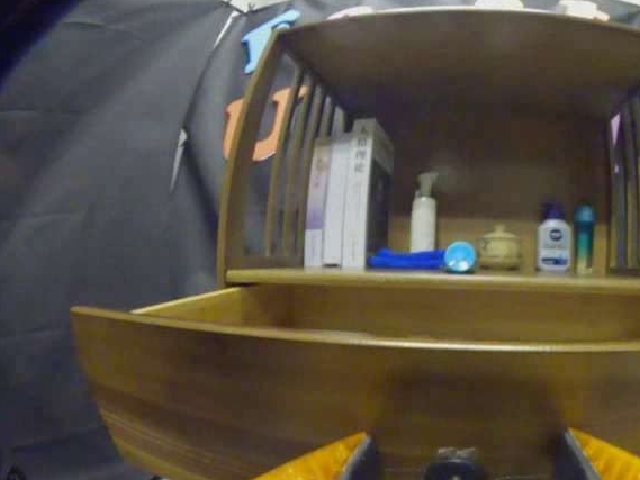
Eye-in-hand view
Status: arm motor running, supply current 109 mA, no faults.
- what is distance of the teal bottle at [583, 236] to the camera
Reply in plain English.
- 0.512 m or so.
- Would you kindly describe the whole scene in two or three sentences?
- A wooden shelf unit with slatted sides stands in front of a dark fabric backdrop decorated with colourful letters. Books, a white pump bottle, a blue cloth, a small lidded jar and a few toiletries sit on the shelf. Below it, a wooden drawer is pulled out towards the camera, with orange gripper fingers at the bottom edge.
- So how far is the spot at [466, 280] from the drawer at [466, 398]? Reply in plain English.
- Somewhere around 0.202 m.
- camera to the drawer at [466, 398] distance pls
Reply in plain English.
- 0.116 m.
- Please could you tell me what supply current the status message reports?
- The reported supply current is 109 mA.
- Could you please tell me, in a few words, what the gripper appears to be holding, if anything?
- Nothing visibly gripped; its fingers are apart
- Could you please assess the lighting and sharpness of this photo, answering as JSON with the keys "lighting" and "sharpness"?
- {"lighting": "dim indoor light", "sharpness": "slightly soft"}
